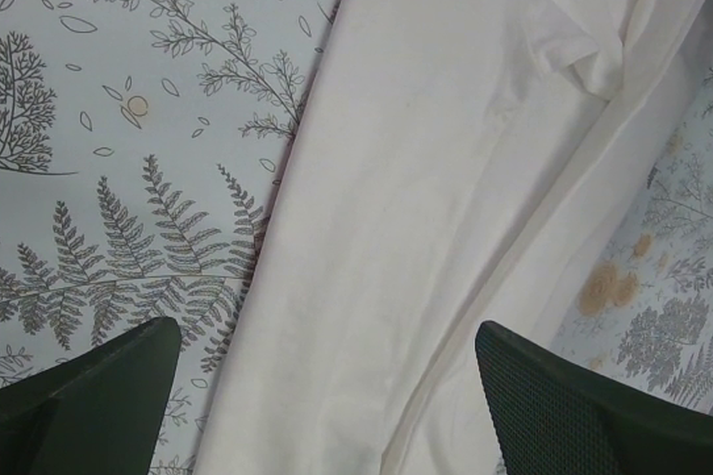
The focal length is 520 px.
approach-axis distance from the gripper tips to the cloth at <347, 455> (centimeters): 3
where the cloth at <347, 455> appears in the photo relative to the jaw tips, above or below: below
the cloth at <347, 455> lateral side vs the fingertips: right
